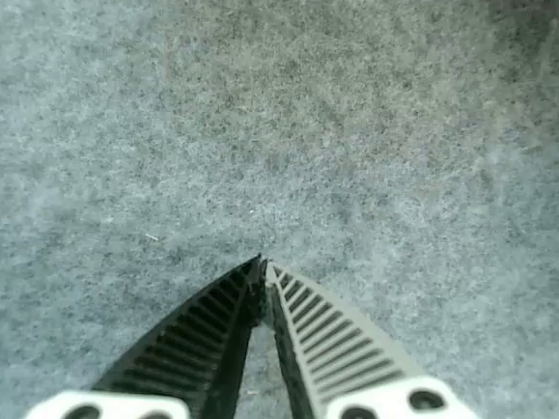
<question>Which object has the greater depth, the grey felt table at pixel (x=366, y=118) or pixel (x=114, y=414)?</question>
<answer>grey felt table at pixel (x=366, y=118)</answer>
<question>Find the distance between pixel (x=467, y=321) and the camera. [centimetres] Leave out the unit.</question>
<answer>13.3</answer>
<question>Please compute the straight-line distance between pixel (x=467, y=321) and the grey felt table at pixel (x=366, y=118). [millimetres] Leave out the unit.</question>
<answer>70</answer>
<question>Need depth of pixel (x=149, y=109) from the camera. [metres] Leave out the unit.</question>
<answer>0.137</answer>
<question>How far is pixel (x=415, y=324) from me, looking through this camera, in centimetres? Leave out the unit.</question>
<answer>13.3</answer>
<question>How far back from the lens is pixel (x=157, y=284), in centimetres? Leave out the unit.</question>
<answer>13.4</answer>
